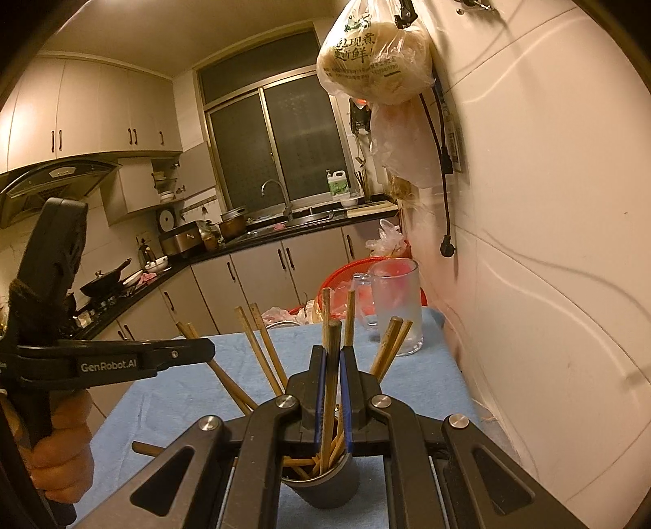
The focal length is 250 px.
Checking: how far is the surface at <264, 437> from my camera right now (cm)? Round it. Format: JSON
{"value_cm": 6}
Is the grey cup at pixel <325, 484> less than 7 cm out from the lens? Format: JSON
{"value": false}
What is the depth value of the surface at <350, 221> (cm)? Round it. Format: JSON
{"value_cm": 136}
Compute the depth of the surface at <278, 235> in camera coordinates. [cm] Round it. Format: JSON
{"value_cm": 144}
